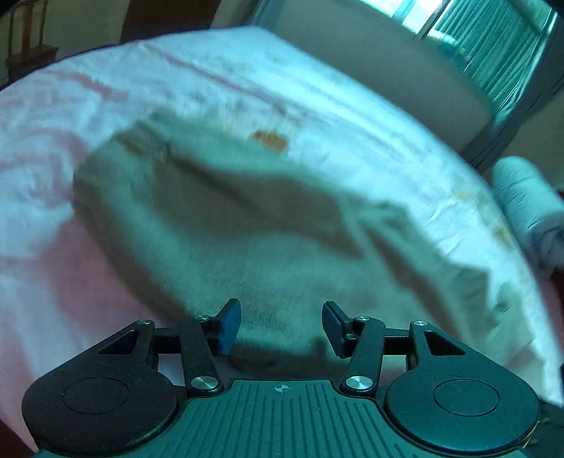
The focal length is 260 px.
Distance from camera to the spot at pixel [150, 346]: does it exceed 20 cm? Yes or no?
No.
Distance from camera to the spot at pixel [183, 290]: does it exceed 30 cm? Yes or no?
No.
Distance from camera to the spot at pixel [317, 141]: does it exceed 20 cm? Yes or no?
Yes.
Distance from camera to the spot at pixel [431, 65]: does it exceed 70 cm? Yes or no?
Yes.
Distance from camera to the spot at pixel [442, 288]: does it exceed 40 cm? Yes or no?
No.
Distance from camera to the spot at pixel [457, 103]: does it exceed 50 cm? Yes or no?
Yes.
